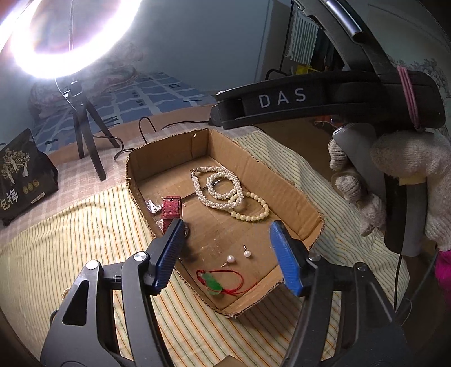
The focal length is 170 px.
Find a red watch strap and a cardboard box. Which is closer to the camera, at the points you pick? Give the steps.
Red watch strap: pixel (171, 207), depth ≈ 18.5 cm
Cardboard box: pixel (158, 167), depth ≈ 29.0 cm
Depths: 18.5 < 29.0
Closer: red watch strap
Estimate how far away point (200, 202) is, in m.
0.263
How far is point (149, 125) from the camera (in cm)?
43.9
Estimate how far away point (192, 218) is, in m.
0.242
